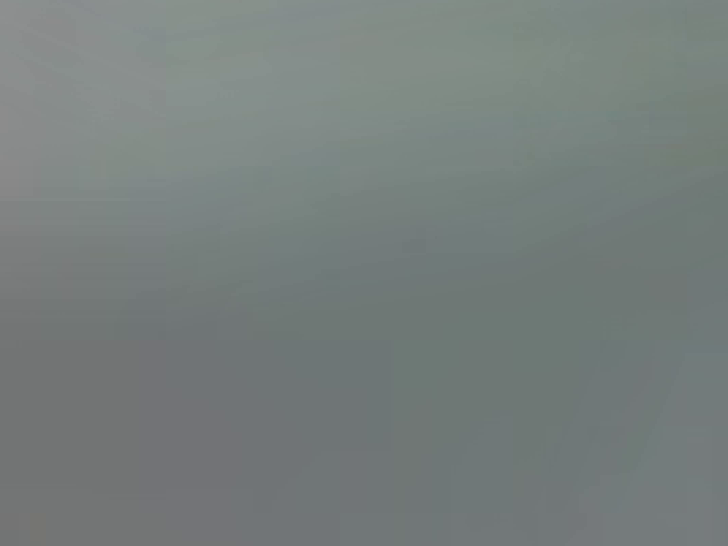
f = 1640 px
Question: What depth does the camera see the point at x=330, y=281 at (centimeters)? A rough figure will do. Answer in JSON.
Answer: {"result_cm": 23}

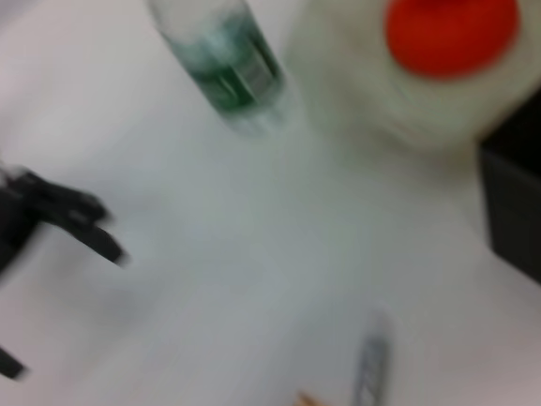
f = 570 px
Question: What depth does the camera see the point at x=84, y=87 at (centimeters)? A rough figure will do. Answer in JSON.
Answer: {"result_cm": 59}

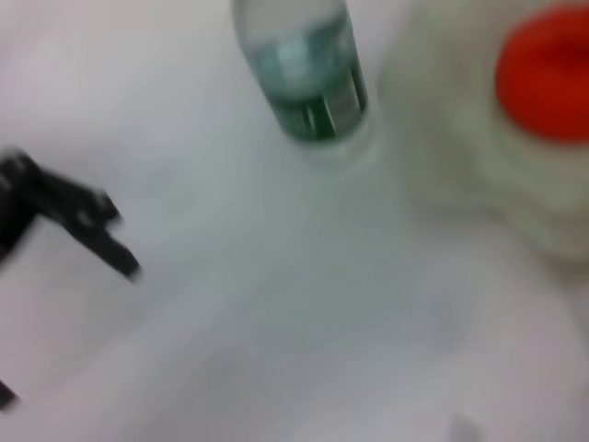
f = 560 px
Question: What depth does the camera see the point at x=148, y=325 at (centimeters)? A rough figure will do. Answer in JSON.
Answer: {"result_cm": 35}

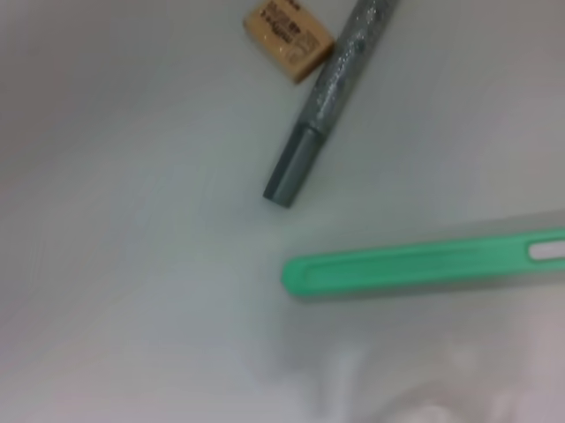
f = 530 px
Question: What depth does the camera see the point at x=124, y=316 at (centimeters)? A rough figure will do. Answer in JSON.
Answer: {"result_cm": 22}

